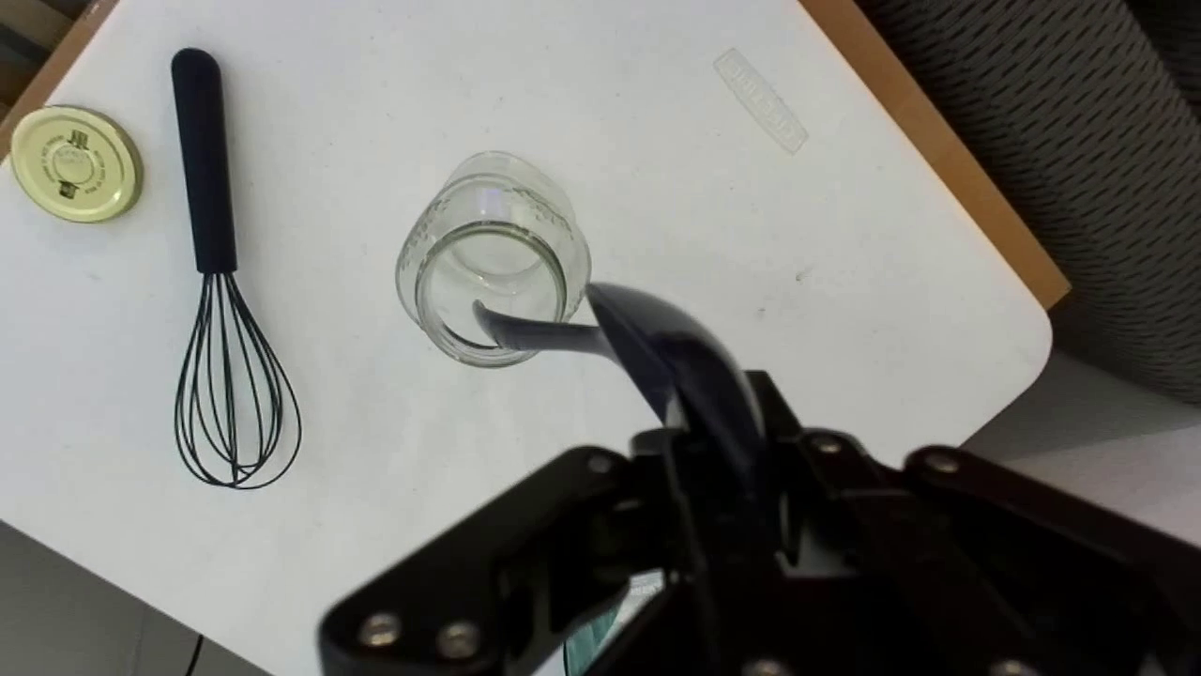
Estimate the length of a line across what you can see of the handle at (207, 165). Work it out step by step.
Actual span ≈ 12.4 cm
Edge pixels: (193, 48), (221, 273)
Span in pixels = √((221 - 193)² + (273 - 48)²) = 227 px
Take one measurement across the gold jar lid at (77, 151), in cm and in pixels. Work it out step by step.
Actual span ≈ 6.5 cm
Edge pixels: (66, 219), (85, 110)
Span in pixels = √((85 - 66)² + (219 - 110)²) = 111 px
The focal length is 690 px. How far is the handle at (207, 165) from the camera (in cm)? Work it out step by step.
Depth = focal length × actual span / span in pixels = 690 × 12.4 / 227 = 37.7 cm
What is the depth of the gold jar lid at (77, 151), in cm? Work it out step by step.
Depth = focal length × actual span / span in pixels = 690 × 6.5 / 111 = 40.4 cm
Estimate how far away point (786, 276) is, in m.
0.48
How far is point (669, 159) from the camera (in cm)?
44.1
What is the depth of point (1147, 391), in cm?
75.3
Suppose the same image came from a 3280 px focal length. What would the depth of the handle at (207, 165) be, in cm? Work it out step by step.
Depth = focal length × actual span / span in pixels = 3280 × 12.4 / 227 = 179.2 cm
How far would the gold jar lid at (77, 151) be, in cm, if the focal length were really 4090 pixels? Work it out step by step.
Depth = focal length × actual span / span in pixels = 4090 × 6.5 / 111 = 239.5 cm
